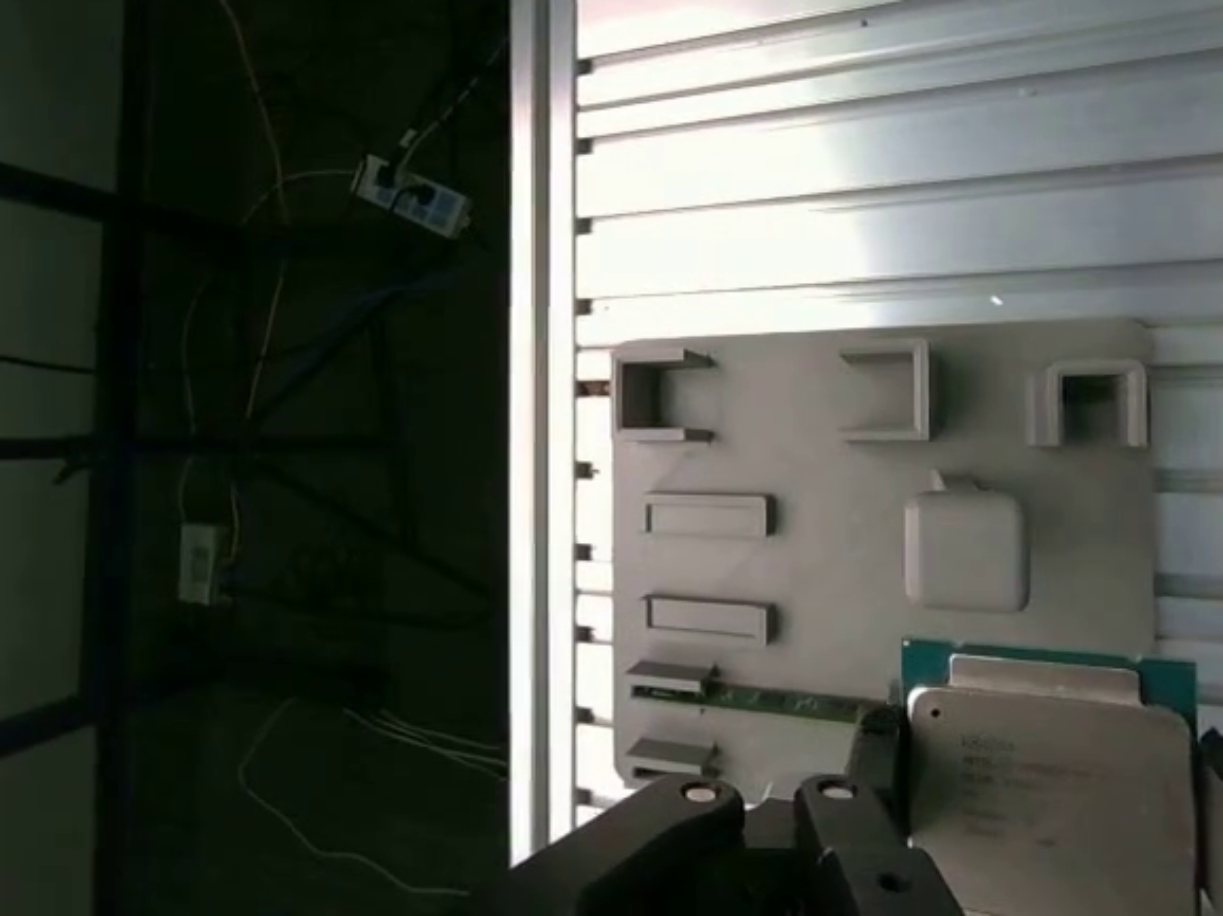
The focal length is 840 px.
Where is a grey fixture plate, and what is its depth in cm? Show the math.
Pixel: (777, 398)
Edges: (617, 572), (1151, 549)
Apparent size = √((1151 − 617)² + (572 − 549)²) = 534 px
Real size ≈ 18.5 cm
Distance = focal length × real size ÷ apparent size = 840 × 18.5 ÷ 534 = 29.1 cm
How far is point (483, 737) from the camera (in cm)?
127.8
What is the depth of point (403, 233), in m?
1.34
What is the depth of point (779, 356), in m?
0.31
